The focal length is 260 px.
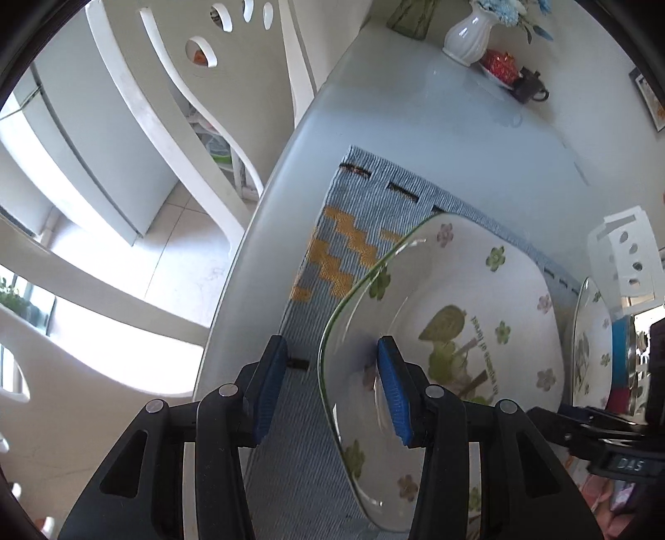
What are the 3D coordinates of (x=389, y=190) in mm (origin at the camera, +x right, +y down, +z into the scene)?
(41, -59, 165)

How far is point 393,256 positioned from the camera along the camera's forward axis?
0.406ft

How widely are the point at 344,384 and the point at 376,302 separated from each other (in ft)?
0.139

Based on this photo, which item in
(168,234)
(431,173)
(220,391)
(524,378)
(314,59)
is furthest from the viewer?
(168,234)

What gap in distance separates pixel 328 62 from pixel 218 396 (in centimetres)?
60.2

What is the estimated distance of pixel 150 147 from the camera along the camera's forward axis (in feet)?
2.026

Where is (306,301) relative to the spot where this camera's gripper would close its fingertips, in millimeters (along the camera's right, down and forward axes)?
(-12, -22, 4)

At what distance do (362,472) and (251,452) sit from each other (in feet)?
0.188

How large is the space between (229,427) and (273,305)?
0.241 ft

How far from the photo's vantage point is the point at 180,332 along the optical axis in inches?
8.72

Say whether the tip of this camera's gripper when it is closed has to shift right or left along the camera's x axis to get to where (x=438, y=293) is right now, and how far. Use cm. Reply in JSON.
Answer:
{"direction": "right", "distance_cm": 6.5}

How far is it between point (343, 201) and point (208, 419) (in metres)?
0.137

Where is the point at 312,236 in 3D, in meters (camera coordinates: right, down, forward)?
(-0.010, -0.023, 0.145)

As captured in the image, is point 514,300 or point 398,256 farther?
point 514,300

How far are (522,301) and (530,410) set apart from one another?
8.6 centimetres

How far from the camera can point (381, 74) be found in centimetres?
23.3

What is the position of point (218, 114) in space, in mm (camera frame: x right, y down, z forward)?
(-123, -181, 222)

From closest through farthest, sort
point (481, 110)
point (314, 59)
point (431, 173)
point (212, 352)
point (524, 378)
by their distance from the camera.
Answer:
point (212, 352) → point (524, 378) → point (431, 173) → point (481, 110) → point (314, 59)

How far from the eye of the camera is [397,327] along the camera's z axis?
0.133 metres

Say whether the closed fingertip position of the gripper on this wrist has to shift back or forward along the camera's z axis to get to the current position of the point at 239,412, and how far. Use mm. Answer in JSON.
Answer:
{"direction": "back", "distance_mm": 59}

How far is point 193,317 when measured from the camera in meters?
0.775

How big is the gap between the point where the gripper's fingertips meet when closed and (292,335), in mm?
20

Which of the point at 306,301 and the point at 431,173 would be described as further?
the point at 431,173

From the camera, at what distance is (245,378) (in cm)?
8.9

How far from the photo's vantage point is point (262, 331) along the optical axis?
0.411 ft

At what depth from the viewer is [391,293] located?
5.04 inches
